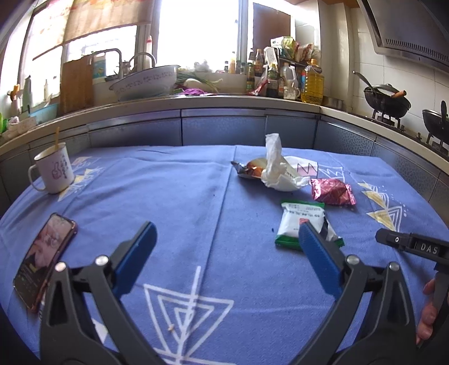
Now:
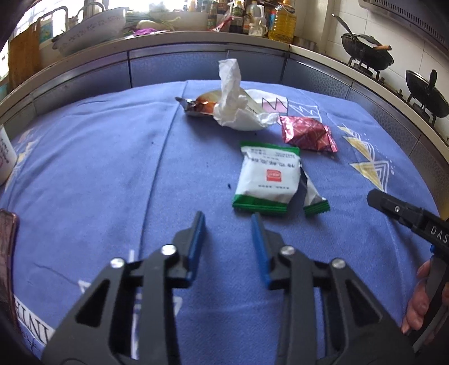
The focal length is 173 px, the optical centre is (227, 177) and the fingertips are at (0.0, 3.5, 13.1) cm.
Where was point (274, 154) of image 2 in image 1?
[305, 208]
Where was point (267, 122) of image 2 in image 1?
[301, 184]
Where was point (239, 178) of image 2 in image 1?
[280, 224]
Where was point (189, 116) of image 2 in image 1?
[241, 177]
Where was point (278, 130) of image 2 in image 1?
[309, 191]
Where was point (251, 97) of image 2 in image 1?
[289, 163]
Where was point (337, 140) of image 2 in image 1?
[356, 195]
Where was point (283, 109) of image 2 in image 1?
[313, 172]
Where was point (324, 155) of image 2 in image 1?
[344, 208]
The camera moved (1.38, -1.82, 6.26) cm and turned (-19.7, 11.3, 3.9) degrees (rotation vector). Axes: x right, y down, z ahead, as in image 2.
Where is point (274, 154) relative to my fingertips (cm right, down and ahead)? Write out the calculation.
Match in image 1: (305, 208)
Lens distortion: too large to triangulate
Depth by eye ≈ 16.2 cm
Right of the camera = (x - centre x) * depth / focal length = (274 - 227) * 16.2 / 173 = 4.4 cm
Down from the camera = (y - centre y) * depth / focal length = (154 - 177) * 16.2 / 173 = -2.2 cm
From the fingertips = (right, down, depth) - fingertips = (4.4, -2.2, 16.2) - (0.0, 3.5, 13.1) = (4.4, -5.7, 3.1) cm
Would closing now pinch that exact spot? no
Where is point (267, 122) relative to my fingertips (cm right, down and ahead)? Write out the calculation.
Match in image 1: (301, 184)
Lens distortion: small
Corrected for the turn = (301, 184) rotated by (19.7, -11.3, -3.9) degrees = (264, 120)
Shift in x = 264 - 267 = -3 px, too small to triangulate
Depth by eye ≈ 20.1 cm
Right of the camera ≈ 5.0 cm
Down from the camera ≈ -6.7 cm
From the fingertips = (right, down, depth) - fingertips = (5.0, -6.7, 20.1) - (0.0, 3.5, 13.1) = (5.0, -10.2, 7.0) cm
Would closing now pinch that exact spot? no
